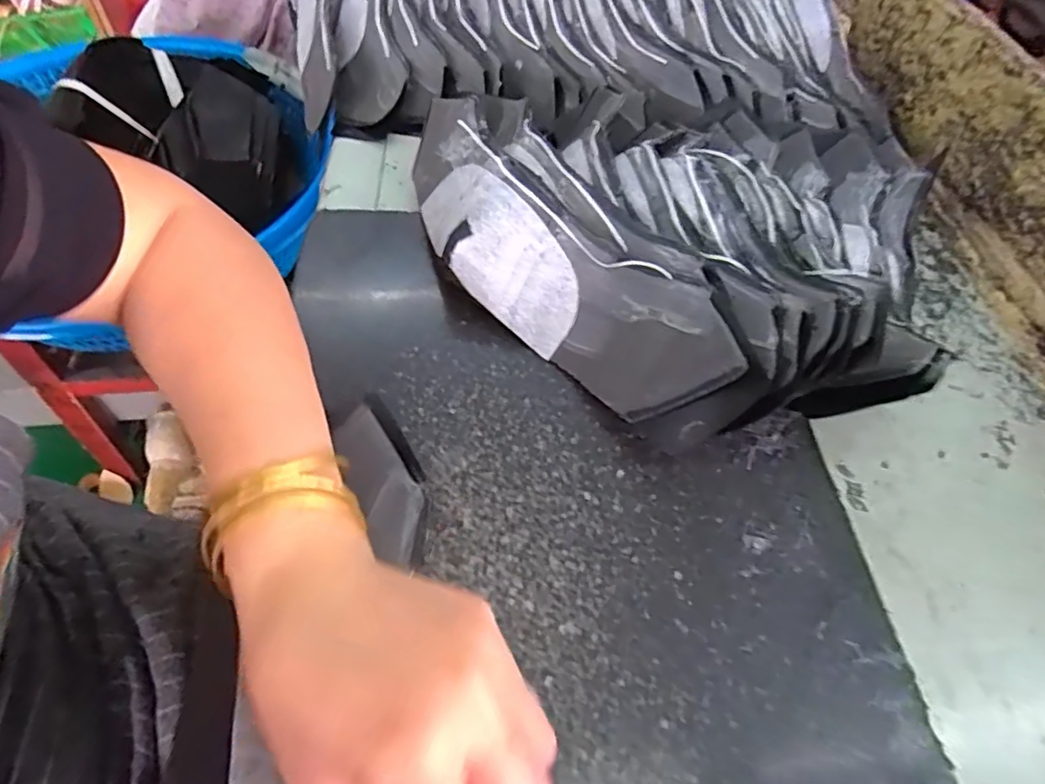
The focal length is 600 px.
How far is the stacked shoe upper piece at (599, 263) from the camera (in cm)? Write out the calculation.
Opposite edges: (430, 109), (736, 382)
Actual size ≈ 25.2 cm
Size in the image = √((736 − 430)² + (382 − 109)²) = 410 px
Depth = focal length × actual size ÷ size in the image = 600 × 25.2 ÷ 410 = 36.9 cm
